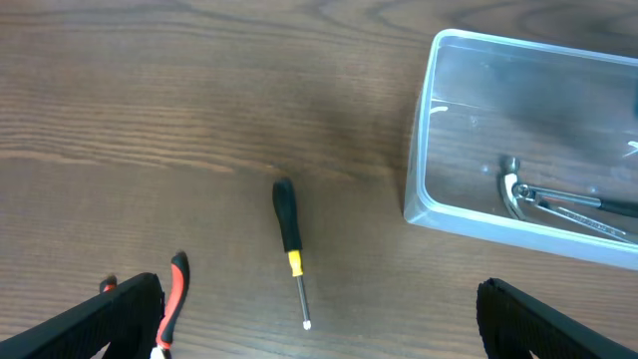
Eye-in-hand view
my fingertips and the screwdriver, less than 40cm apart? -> Yes
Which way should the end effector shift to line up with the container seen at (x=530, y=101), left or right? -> Right
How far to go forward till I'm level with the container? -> ~31.7cm
